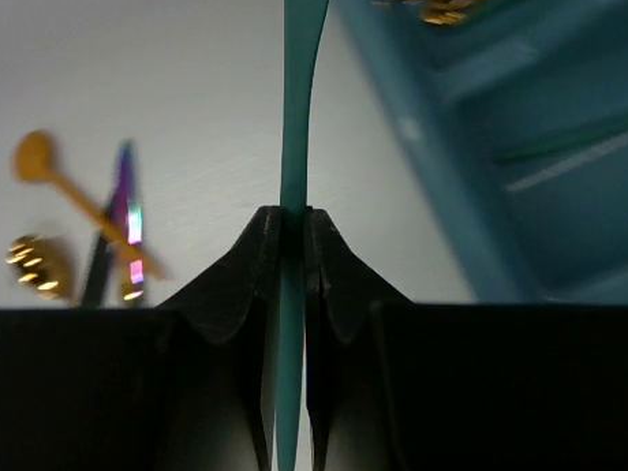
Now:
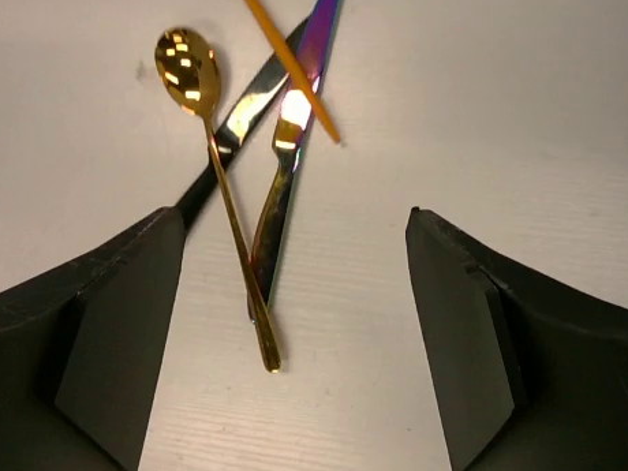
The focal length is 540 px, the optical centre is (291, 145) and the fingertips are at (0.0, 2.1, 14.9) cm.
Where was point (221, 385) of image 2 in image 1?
out of view
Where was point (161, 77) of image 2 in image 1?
[21, 279]
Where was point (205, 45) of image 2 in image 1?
[46, 242]
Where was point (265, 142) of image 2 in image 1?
[117, 300]
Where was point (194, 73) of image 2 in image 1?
[46, 266]
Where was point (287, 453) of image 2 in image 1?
out of view
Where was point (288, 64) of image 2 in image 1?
[110, 234]
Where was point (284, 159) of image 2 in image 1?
[135, 304]
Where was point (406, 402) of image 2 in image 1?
out of view
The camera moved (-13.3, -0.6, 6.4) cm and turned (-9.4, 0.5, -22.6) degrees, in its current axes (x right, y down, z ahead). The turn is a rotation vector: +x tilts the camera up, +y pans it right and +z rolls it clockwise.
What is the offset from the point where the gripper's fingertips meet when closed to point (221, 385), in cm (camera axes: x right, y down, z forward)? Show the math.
Match in image 1: out of view, so can't triangulate
Estimated depth: about 31.5 cm
Right of the camera = (x - centre x) * depth / focal length = (221 - 291) * 31.5 / 540 = -4.1 cm
Down from the camera = (y - centre y) * depth / focal length = (385 - 145) * 31.5 / 540 = 14.0 cm
From the fingertips = (right, down, depth) - fingertips = (-4.1, 14.0, 31.5) - (0.0, 2.1, 14.9) = (-4.1, 11.9, 16.6) cm
If I closed now, would that point be between the fingertips? no
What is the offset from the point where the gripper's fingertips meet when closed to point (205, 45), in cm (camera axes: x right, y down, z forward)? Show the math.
Match in image 1: (46, 242)
Lens distortion: small
Corrected for the turn = (46, 242) rotated by (9.4, -0.5, 22.6) degrees = (39, 53)
Disparity in x = 39 - 205 = -166 px
Pixels from centre = 39 - 291 = -252 px
Depth = (focal length * move right - pixels from centre * move ahead) / disparity = (540 * (-13.3) - (-252) * 6.4) / (-166) = (-7182 - (-1612.8)) / (-166) = -5569.2 / (-166) = 33.5 cm
Right of the camera = (x - centre x) * depth / focal length = (205 - 291) * 33.5 / 540 = -5.3 cm
Down from the camera = (y - centre y) * depth / focal length = (45 - 145) * 33.5 / 540 = -6.2 cm
From the fingertips = (right, down, depth) - fingertips = (-5.3, -6.2, 33.5) - (0.0, 2.1, 14.9) = (-5.3, -8.3, 18.6) cm
If I closed now, would that point be between the fingertips? no
